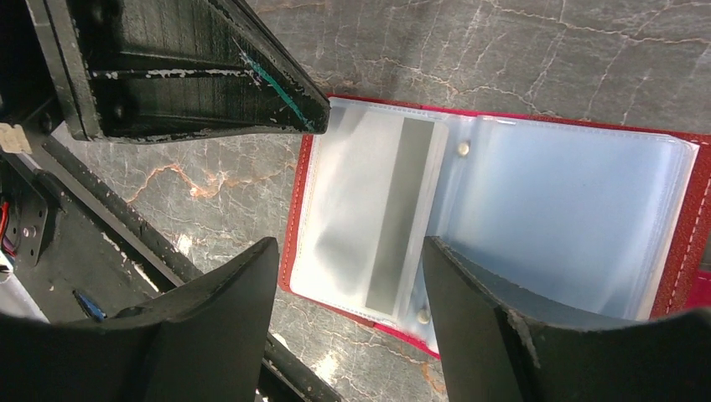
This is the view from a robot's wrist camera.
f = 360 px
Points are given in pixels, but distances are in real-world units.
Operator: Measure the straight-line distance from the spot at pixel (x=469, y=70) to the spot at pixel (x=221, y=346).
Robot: 13.4 centimetres.
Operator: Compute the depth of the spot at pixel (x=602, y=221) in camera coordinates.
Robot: 12.2 centimetres.
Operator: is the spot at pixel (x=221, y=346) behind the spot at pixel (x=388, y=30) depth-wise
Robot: No.
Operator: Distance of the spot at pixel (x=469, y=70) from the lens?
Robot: 14.8 centimetres.
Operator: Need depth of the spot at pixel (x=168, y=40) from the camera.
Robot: 11.6 centimetres.
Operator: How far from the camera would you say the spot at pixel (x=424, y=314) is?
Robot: 15.9 centimetres.
